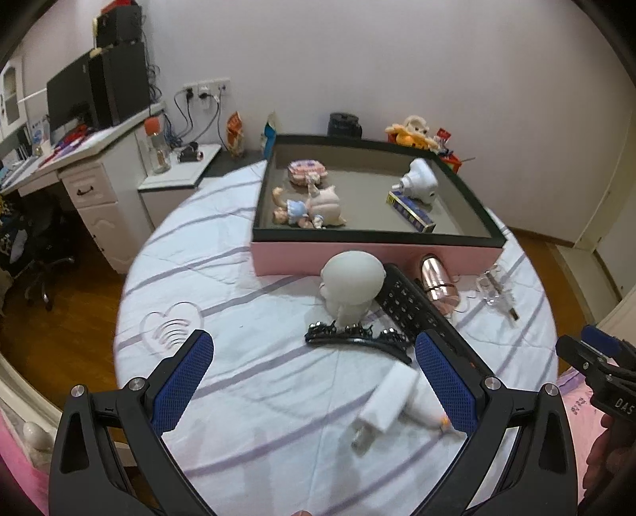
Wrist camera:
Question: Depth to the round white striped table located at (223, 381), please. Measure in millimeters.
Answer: Approximately 166 millimeters.

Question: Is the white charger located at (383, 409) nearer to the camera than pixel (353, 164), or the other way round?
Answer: The white charger located at (383, 409).

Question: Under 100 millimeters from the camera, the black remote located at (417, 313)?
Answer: No.

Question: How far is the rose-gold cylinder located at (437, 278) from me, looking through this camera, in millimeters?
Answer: Approximately 206 millimeters.

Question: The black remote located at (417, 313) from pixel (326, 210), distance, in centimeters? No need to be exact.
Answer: Approximately 15 centimeters.

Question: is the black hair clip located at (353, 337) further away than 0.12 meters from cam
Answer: Yes.

